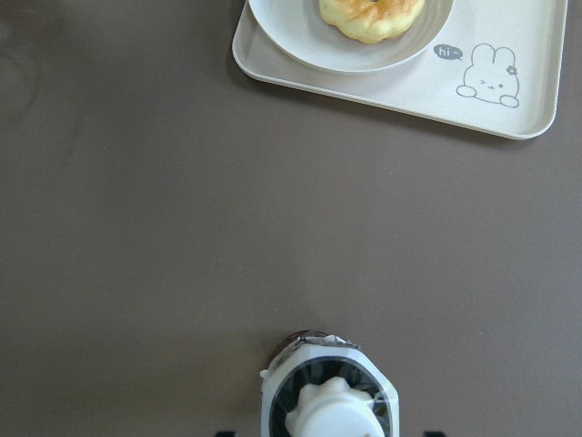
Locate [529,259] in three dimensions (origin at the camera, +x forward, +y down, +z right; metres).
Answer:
(0.365, 0.037, 0.206)

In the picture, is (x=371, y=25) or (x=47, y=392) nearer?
(x=47, y=392)

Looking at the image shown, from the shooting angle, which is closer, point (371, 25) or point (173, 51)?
point (371, 25)

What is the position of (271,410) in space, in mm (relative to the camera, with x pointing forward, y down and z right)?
(178, 82, -9)

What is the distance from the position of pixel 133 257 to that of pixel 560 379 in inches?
14.59

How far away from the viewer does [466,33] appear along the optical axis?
0.414 meters

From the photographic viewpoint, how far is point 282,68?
40.2 centimetres

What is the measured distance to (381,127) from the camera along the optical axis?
392 millimetres

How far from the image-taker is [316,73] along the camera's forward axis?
15.79 inches

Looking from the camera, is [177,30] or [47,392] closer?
[47,392]

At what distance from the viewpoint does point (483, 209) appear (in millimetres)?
375

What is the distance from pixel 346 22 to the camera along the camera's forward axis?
0.386 meters

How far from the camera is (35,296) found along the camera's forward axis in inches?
13.97

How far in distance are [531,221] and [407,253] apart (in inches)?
4.54

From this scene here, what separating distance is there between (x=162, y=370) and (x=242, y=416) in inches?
2.92

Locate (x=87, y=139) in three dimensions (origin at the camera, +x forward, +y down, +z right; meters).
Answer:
(0.388, -0.071, -0.189)

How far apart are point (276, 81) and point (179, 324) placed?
0.233 metres

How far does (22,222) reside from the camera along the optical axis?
1.212 feet

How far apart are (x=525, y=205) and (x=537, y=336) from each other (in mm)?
113

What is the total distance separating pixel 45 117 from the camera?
393mm

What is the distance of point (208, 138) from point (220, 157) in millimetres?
22

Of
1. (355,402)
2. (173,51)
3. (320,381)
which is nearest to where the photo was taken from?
(355,402)

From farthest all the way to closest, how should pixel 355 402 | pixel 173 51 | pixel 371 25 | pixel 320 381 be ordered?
pixel 173 51
pixel 371 25
pixel 320 381
pixel 355 402
